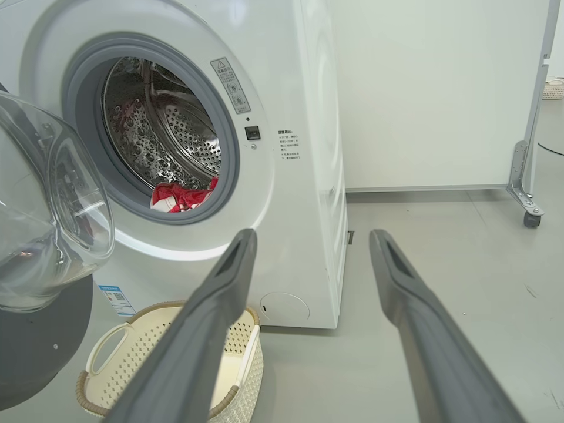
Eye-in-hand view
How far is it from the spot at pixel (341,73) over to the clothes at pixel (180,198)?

62.0 centimeters

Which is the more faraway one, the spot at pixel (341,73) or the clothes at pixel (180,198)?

The spot at pixel (341,73)

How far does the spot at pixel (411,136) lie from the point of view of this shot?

92.3 centimeters

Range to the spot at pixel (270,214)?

49.6 centimeters

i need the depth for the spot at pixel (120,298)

71.7 centimeters

